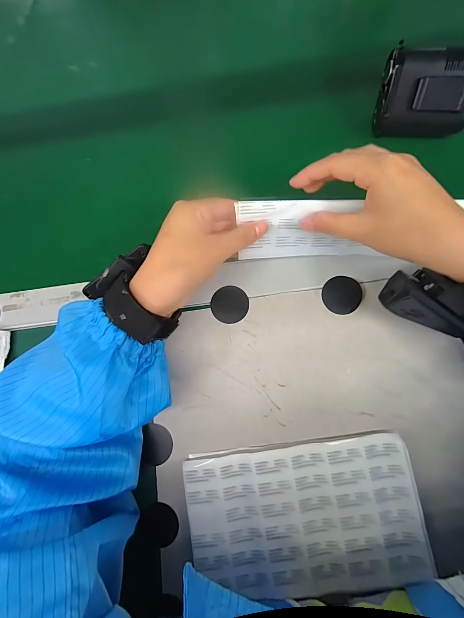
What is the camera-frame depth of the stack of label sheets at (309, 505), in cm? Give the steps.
Opposite edges: (189, 535), (421, 505)
True size parallel to the image plane ≈ 20.5 cm
Size in the image = √((421 - 189)² + (535 - 505)²) = 234 px
Focal length ≈ 300 px
Distance = focal length × true size / size in the image = 300 × 20.5 / 234 = 26.3 cm
